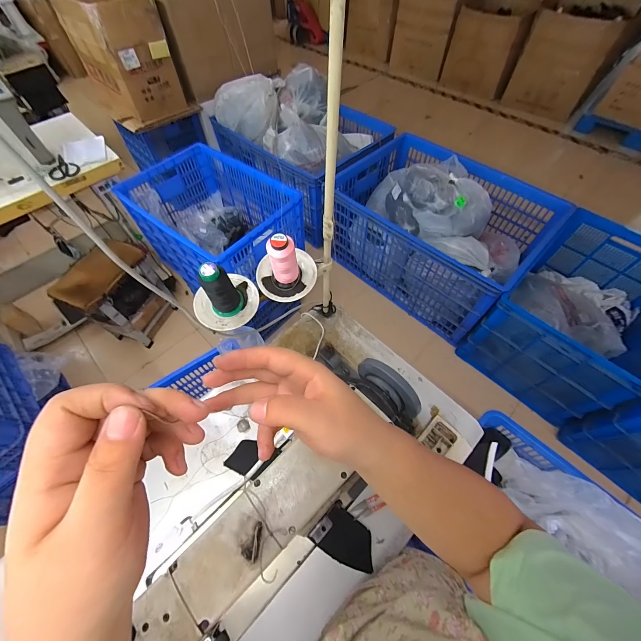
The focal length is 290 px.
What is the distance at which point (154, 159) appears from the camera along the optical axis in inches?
73.08

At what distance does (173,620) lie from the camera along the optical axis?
0.33m

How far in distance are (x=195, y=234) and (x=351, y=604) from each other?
4.900 ft

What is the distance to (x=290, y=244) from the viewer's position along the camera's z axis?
0.50 m

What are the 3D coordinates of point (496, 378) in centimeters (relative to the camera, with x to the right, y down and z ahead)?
(89.6, 29.6, 146.1)

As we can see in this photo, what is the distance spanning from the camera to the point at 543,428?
4.496 feet

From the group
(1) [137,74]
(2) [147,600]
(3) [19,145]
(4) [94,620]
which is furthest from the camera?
(1) [137,74]

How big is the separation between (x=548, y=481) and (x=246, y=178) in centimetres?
153.8

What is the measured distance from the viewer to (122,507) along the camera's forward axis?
0.13m

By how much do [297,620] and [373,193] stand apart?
1.91m

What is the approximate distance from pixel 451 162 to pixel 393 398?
56.90 inches

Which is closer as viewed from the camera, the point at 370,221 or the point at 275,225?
the point at 275,225

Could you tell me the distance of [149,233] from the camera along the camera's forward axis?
1.28 metres

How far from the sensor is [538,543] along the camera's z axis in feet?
0.82

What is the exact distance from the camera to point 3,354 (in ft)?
3.78

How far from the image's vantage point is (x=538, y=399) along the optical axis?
52.95 inches

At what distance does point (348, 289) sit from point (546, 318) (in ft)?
3.46

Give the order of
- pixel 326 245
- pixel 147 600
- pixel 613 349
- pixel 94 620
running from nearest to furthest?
pixel 94 620 → pixel 147 600 → pixel 326 245 → pixel 613 349

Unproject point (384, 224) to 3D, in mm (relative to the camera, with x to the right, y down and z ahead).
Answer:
(307, -458, 1361)

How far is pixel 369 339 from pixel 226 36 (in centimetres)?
200.5

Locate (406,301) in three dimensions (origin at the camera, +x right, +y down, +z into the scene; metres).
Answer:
(0.488, -0.110, 1.618)

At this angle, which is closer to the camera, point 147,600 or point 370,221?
point 147,600

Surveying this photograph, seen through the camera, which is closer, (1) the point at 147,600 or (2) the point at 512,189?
(1) the point at 147,600
